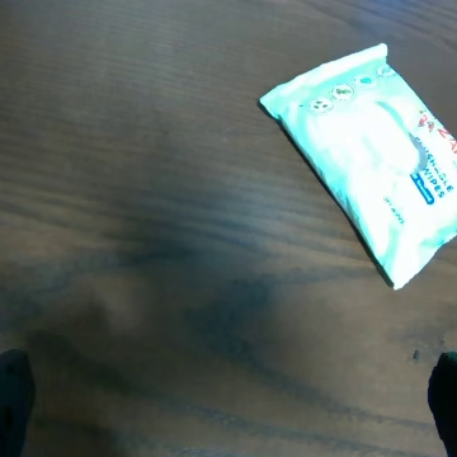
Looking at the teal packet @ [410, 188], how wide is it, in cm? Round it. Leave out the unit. 6
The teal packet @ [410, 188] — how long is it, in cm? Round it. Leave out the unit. 12
